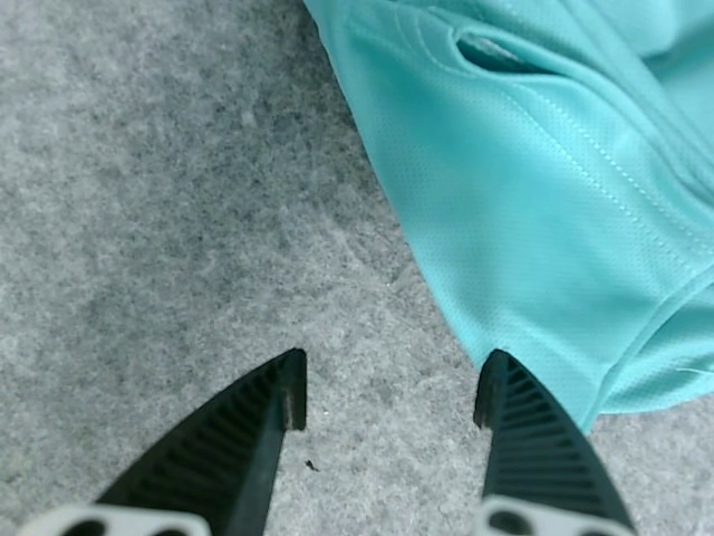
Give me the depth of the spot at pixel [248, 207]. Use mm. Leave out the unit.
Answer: 152
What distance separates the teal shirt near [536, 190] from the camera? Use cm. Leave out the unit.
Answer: 14.8
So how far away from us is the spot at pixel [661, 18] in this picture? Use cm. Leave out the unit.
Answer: 15.9
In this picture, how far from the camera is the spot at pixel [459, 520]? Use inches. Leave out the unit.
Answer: 6.7
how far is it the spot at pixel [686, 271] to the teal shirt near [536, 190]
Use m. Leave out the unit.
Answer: 0.048
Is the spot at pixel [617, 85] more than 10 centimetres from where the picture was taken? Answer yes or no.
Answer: yes
